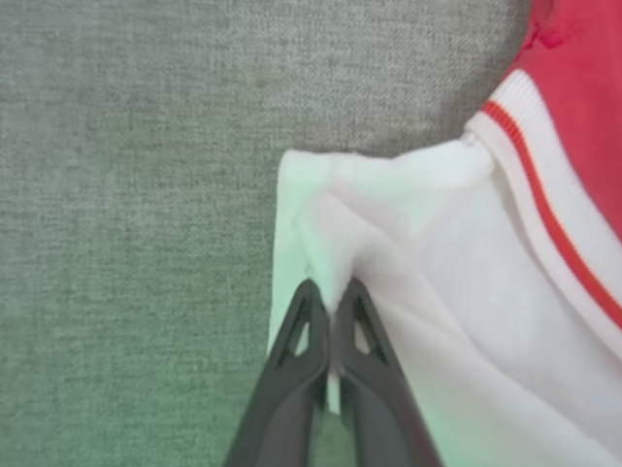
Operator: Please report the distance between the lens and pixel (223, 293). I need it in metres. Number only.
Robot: 0.108
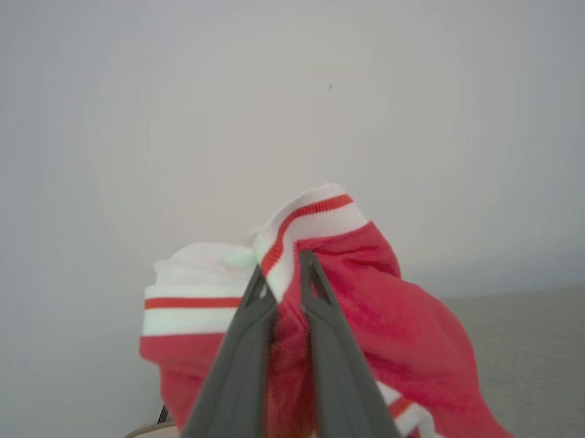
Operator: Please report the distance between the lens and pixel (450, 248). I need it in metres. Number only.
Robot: 0.528
